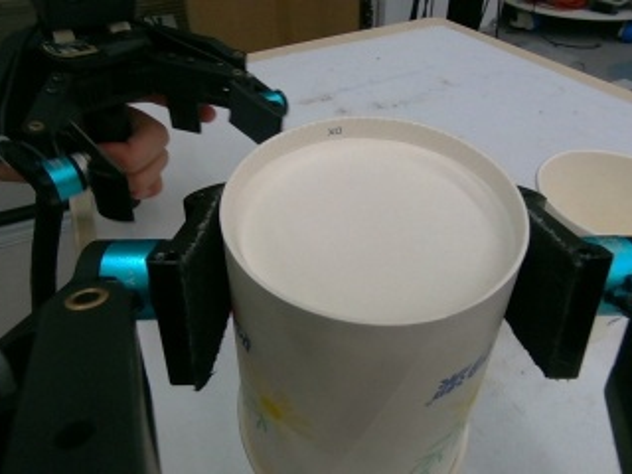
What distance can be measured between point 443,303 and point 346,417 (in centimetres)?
3.0

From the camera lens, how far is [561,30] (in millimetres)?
2529

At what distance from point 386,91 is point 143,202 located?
0.279m

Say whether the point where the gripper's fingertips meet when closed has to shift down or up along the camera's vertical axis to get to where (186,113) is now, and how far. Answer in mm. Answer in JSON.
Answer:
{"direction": "up", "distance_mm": 71}

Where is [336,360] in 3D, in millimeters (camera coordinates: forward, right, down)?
(72, 4, 21)

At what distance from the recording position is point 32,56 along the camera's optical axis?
19.4 centimetres

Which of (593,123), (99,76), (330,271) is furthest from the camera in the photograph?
(593,123)

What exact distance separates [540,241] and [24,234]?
1480mm

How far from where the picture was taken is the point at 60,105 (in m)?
0.173

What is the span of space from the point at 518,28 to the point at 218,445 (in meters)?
3.026

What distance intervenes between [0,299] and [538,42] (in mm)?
2748

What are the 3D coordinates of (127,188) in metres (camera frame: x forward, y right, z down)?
(0.153, -0.067, -0.017)

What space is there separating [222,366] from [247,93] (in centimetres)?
13.8

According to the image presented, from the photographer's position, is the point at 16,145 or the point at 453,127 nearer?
the point at 16,145

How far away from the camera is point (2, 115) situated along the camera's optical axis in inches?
6.59

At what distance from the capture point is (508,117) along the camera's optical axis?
16.20 inches

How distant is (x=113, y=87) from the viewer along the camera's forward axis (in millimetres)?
210

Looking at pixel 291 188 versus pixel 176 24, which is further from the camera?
pixel 176 24

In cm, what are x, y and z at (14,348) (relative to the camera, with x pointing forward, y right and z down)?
(7.0, -4.8, 1.8)

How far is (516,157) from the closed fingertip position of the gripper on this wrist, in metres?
0.304

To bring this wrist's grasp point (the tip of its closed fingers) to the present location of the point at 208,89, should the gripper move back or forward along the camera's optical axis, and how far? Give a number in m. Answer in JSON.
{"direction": "forward", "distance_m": 0.102}

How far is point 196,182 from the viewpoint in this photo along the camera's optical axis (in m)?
0.350

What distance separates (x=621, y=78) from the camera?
2.011 meters

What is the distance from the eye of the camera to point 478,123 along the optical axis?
0.405 m

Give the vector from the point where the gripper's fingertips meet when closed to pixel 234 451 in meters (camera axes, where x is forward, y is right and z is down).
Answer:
(0.080, -0.048, 0.090)

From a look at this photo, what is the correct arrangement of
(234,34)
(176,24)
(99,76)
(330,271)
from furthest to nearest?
(176,24), (234,34), (99,76), (330,271)

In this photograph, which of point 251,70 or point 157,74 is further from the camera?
point 251,70
